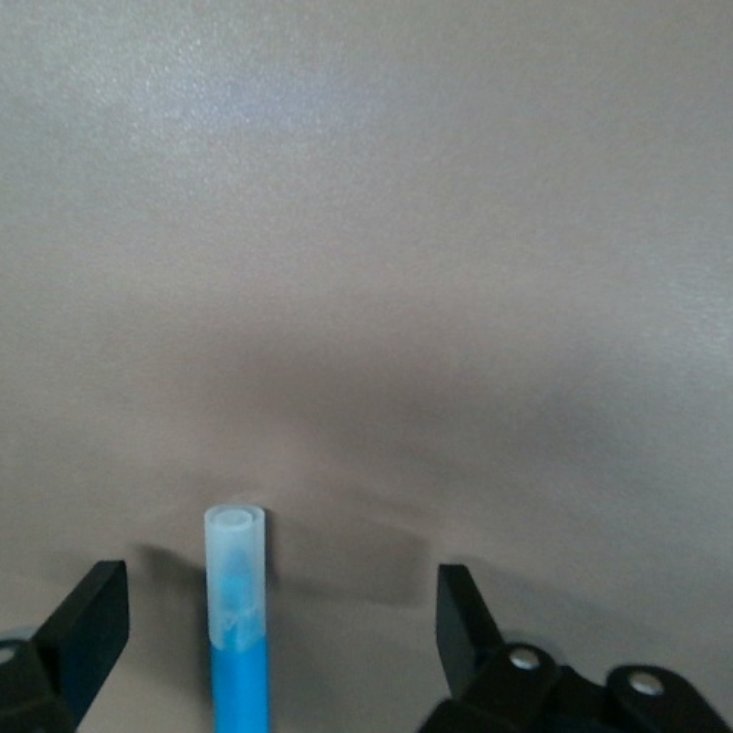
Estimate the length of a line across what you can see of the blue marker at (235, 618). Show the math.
True size ≈ 1.5 cm
Endpoints: (208, 619), (265, 618)
Size in the image = √((265 − 208)² + (619 − 618)²) = 57 px
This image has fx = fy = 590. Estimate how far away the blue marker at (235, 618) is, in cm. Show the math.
Distance from the camera = focal length × true size ÷ size in the image = 590 × 1.5 ÷ 57 = 15.5 cm
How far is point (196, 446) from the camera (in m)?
0.154
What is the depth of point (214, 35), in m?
0.135
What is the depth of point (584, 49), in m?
0.131
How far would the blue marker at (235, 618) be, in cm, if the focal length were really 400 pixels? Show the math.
Distance from the camera = focal length × true size ÷ size in the image = 400 × 1.5 ÷ 57 = 10.5 cm
